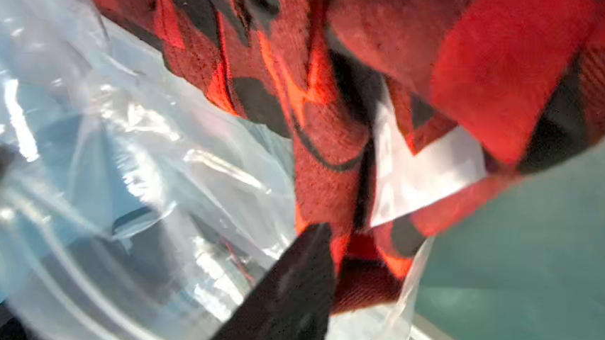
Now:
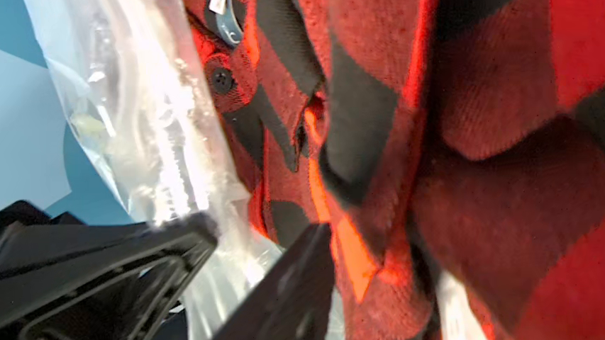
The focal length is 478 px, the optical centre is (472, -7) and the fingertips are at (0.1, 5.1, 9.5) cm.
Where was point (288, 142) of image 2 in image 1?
[233, 13]
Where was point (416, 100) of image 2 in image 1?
out of view
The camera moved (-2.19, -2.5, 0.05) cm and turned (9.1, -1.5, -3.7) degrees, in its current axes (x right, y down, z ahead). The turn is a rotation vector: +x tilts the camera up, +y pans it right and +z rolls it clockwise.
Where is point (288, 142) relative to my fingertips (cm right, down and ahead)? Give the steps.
In image 1: (233, 13)
Lens distortion: small, but non-square pixels can throw off triangulation
Depth by eye ≈ 20.8 cm
Right of the camera ≈ -8.1 cm
Down from the camera ≈ 6.0 cm
Offset = (right, down, depth) - fingertips = (-8.1, 6.0, 20.8) - (0.1, 5.1, 9.5) = (-8.2, 0.9, 11.3) cm
Would closing now pinch that exact spot? no
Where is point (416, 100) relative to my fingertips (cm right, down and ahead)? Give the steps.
In image 1: out of view, so can't triangulate
Depth by eye ≈ 9.5 cm
Right of the camera = (x - centre x) × depth / focal length = (416 - 472) × 9.5 / 478 = -1.1 cm
Down from the camera = (y - centre y) × depth / focal length = (100 - (-7)) × 9.5 / 478 = 2.1 cm
Offset = (right, down, depth) - fingertips = (-1.1, 2.1, 9.5) - (0.1, 5.1, 9.5) = (-1.2, -3.0, 0.0) cm
Would closing now pinch that exact spot? no
